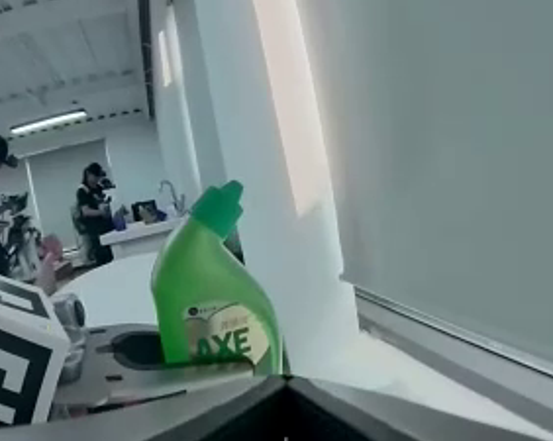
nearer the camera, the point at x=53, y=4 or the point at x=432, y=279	the point at x=432, y=279
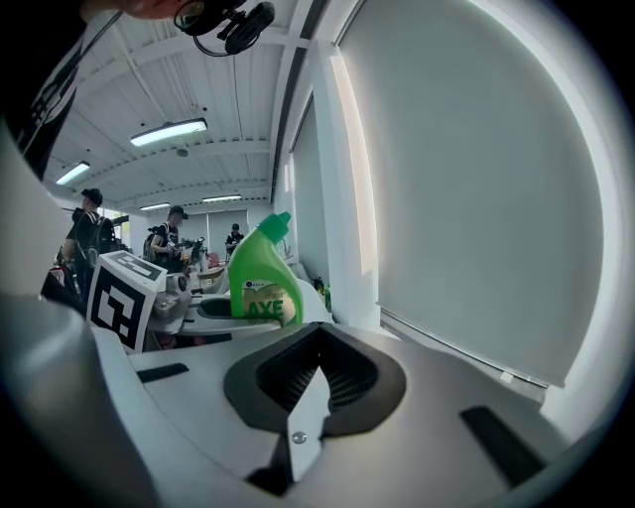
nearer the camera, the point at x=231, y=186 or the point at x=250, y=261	the point at x=250, y=261
